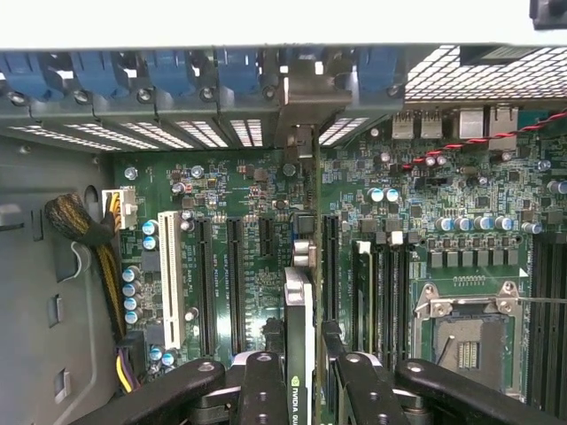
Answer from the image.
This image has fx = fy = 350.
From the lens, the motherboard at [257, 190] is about 8.9 inches away.
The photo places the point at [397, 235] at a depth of 8.4 inches.
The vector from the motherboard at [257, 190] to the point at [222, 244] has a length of 1.6 inches.
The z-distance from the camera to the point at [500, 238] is 9.2 inches.
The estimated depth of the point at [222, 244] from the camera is 8.9 inches.
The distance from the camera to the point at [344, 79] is 4.5 inches.
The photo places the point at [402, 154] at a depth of 8.9 inches.
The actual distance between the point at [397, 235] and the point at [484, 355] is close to 4.4 inches.
